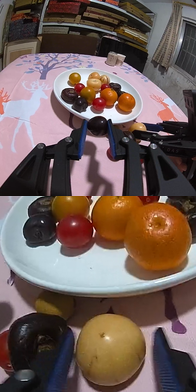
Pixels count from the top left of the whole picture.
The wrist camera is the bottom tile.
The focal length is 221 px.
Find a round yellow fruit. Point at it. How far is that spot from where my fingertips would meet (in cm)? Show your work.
Where the fingertips would meet: pixel (116, 339), depth ≈ 12.9 cm
Round yellow fruit: pixel (110, 349), depth ≈ 10.4 cm
Forward = object depth − fingertip depth = 10.4 − 12.9 = -2.5 cm
Right of the fingertips ≈ -0.3 cm
Down from the fingertips ≈ -0.2 cm
Total distance = √(forward² + right² + down²) = √((-2.5)² + (-0.3)² + (-0.2)²) = 2.5 cm
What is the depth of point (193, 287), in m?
0.15
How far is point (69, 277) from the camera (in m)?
0.17
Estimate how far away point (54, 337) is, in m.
0.12
